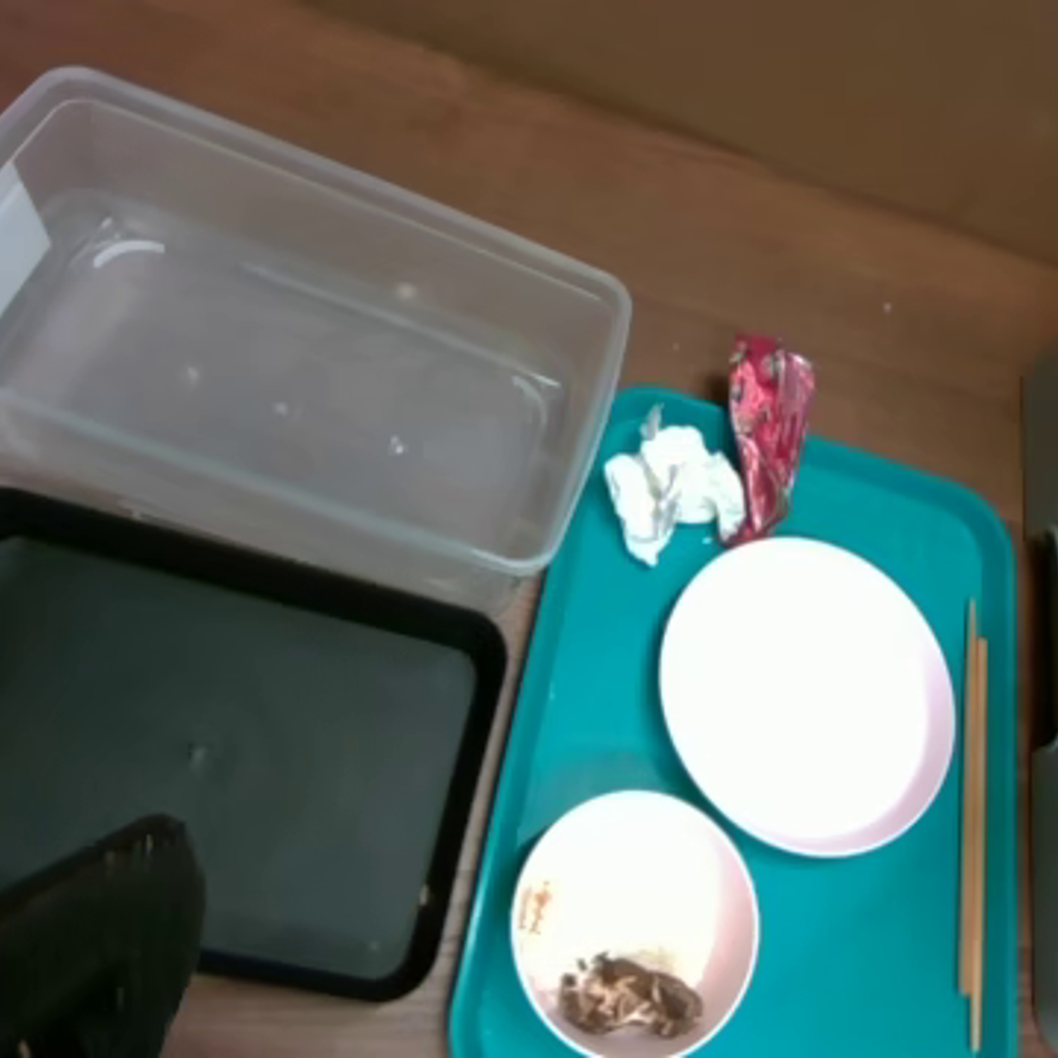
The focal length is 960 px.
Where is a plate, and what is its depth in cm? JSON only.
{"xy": [806, 677], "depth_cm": 57.3}
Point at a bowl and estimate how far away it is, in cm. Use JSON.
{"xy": [636, 891], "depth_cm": 48.2}
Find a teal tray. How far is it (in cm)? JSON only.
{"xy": [850, 997], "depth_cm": 51.0}
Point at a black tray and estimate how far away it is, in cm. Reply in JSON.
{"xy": [113, 671], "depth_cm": 45.9}
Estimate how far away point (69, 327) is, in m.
0.517
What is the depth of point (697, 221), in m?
0.697
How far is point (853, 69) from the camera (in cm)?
66.0
